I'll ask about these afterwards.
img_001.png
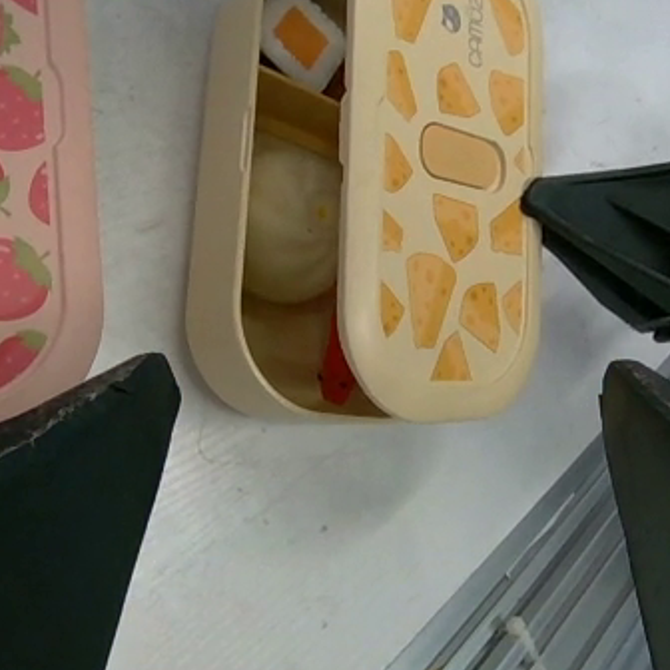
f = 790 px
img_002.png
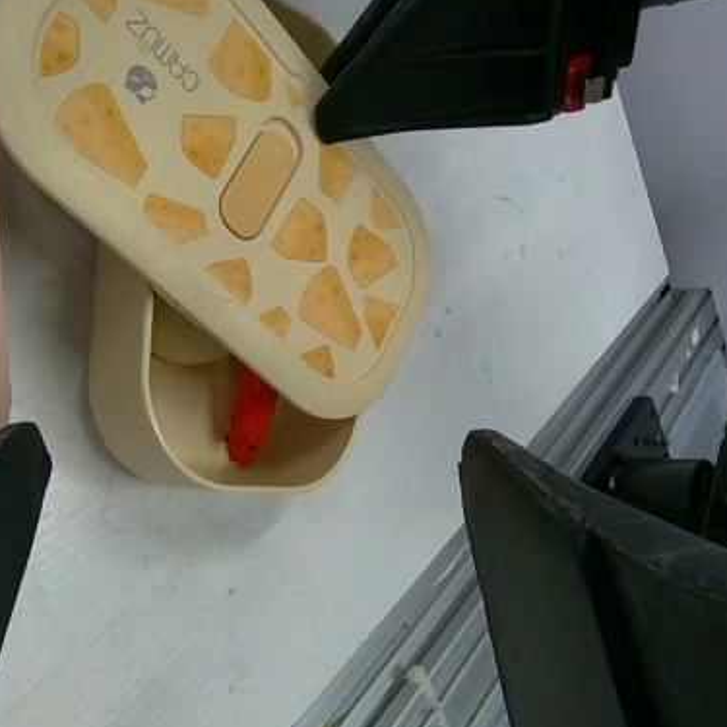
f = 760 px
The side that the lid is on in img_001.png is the right.
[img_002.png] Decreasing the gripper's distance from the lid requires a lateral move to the left.
